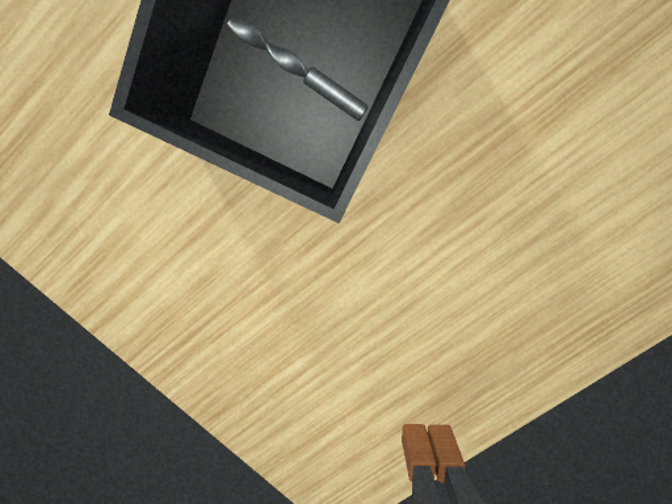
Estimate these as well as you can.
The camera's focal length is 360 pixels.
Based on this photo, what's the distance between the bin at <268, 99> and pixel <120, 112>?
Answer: approx 8 cm
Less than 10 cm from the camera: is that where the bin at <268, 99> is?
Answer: No.
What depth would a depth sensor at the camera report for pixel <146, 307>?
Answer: Estimated at 22 cm.
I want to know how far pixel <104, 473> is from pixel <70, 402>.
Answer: Close to 32 cm.
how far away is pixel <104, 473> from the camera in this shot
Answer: Its depth is about 132 cm.
